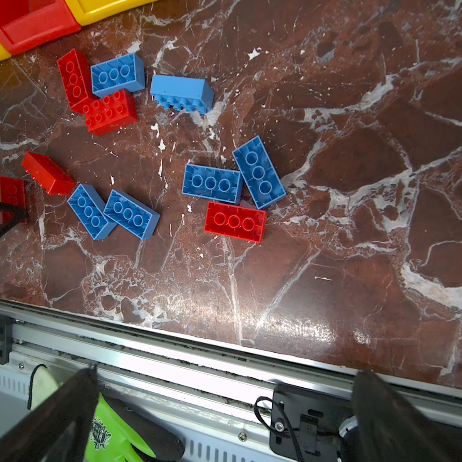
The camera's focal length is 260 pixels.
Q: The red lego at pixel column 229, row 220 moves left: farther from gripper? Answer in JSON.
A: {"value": false}
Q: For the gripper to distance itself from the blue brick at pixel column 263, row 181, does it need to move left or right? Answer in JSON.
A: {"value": "left"}
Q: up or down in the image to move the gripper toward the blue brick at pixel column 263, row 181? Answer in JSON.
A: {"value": "up"}
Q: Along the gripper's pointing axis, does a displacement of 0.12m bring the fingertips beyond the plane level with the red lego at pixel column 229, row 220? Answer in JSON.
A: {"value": false}
